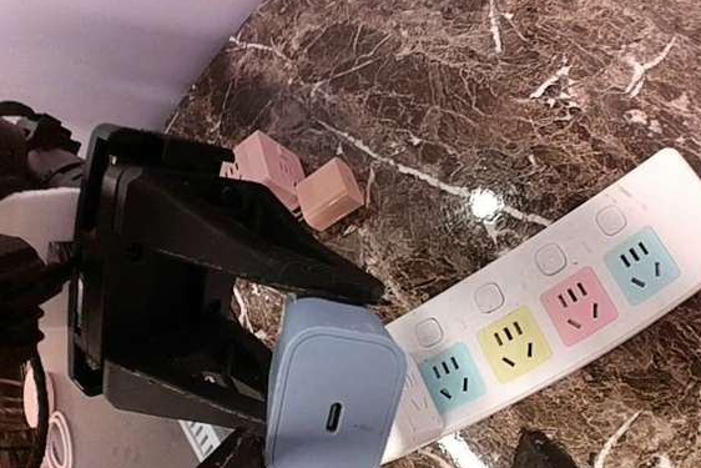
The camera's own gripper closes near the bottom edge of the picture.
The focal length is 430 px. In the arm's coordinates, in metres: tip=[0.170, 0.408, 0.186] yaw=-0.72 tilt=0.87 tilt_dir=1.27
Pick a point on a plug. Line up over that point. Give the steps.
Plug: at (334, 413)
Going straight down, the gripper lands at: (389, 453)
Error right in the image ≈ -0.008 m
Error up in the image ≈ 0.010 m
Image right, in the arm's axes = (cos(yaw), sin(yaw)) = (cos(-0.72), sin(-0.72)) = (0.752, -0.659)
Image up, in the arm's axes = (-sin(yaw), cos(yaw)) = (0.659, 0.752)
Move = error right × image right + error up × image up = -0.008 × (0.752, -0.659) + 0.010 × (0.659, 0.752) = (0.001, 0.013) m
Target = tip + move = (0.170, 0.408) + (0.001, 0.013) = (0.171, 0.421) m
Distance to move = √(0.001² + 0.013²) = 0.013 m
Already lined up (within 0.02 m)? 0.013 < 0.02, so yes
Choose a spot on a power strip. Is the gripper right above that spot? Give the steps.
Power strip: at (549, 310)
Going straight down, the gripper lands at: (389, 453)
Error right in the image ≈ 0.027 m
Error up in the image ≈ 0.051 m
Image right, in the arm's axes = (cos(yaw), sin(yaw)) = (cos(-0.72), sin(-0.72)) = (0.752, -0.659)
Image up, in the arm's axes = (-sin(yaw), cos(yaw)) = (0.659, 0.752)
Move = error right × image right + error up × image up = 0.027 × (0.752, -0.659) + 0.051 × (0.659, 0.752) = (0.054, 0.021) m
Target = tip + move = (0.170, 0.408) + (0.054, 0.021) = (0.224, 0.429) m
Distance to move = √(0.054² + 0.021²) = 0.058 m
Lined up (within 0.02 m)? 0.058 ≥ 0.02, so no
